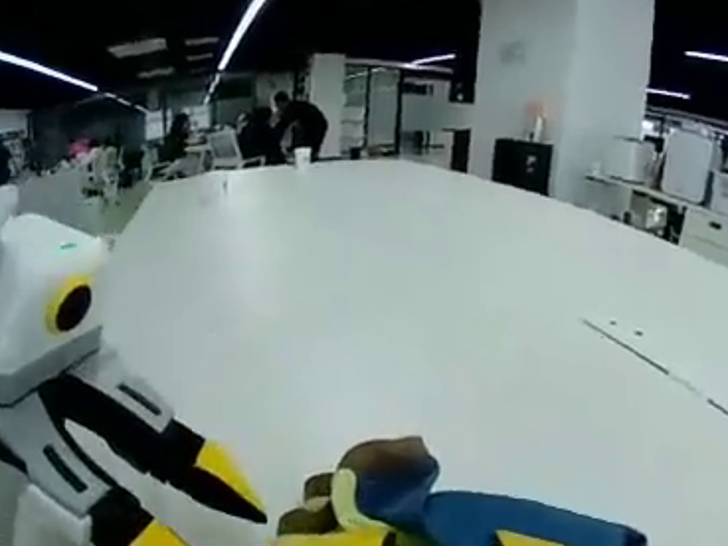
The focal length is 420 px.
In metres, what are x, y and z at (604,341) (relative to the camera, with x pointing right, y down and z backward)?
(0.250, 0.067, -0.381)

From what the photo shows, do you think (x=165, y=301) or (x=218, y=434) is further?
(x=165, y=301)

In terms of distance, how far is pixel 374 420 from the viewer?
11.20 inches

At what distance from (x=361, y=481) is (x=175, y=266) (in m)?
0.540

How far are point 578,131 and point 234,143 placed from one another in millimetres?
3937

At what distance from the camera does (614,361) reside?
34.6 cm

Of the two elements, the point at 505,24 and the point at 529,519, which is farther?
the point at 505,24

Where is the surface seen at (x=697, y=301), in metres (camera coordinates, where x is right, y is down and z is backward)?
(0.491, 0.025, -0.477)

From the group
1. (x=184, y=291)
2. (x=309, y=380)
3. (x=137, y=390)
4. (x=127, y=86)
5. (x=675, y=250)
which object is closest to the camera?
(x=137, y=390)

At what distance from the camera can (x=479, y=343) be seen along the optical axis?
0.384m

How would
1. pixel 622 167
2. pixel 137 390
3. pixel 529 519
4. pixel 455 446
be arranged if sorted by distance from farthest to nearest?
pixel 622 167, pixel 455 446, pixel 137 390, pixel 529 519

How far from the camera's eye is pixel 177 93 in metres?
5.521

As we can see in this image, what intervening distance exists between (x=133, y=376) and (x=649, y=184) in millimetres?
2707

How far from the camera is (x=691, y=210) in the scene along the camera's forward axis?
170.8 cm

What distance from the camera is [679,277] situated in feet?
1.845

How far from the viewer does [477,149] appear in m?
3.180

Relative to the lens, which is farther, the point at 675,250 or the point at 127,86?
the point at 127,86

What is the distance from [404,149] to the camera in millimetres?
5530

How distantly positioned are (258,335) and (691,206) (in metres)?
2.269

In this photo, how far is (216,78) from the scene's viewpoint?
556.6 cm

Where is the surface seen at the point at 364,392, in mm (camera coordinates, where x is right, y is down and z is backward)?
(0, 93, -316)

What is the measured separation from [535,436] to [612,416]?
0.077 meters

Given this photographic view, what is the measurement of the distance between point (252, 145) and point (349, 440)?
5.052 meters
